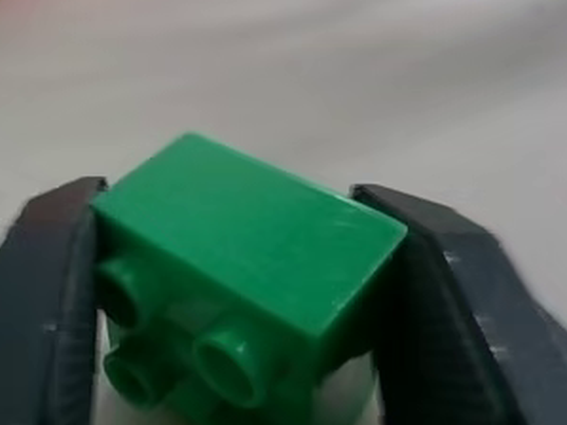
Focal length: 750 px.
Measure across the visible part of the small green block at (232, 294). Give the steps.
Actual size ≈ 3.4 cm
Edges: (180, 416), (285, 172)
Size in pixels = √((285 - 180)² + (416 - 172)²) = 266 px
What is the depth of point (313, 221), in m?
0.090
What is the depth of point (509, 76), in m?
0.153
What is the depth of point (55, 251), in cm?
8.6
